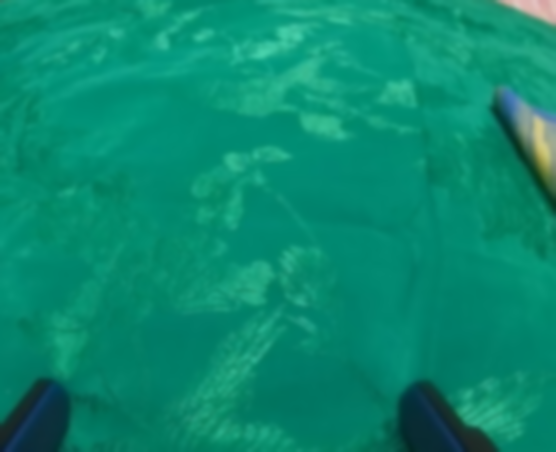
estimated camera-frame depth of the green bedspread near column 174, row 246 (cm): 13
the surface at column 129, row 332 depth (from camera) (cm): 11
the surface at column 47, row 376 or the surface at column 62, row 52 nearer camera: surface at column 47, row 376
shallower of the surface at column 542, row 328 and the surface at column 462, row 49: surface at column 542, row 328
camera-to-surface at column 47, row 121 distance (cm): 19
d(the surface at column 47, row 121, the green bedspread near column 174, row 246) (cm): 13
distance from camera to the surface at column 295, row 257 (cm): 13
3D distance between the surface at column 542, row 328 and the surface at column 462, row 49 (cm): 31
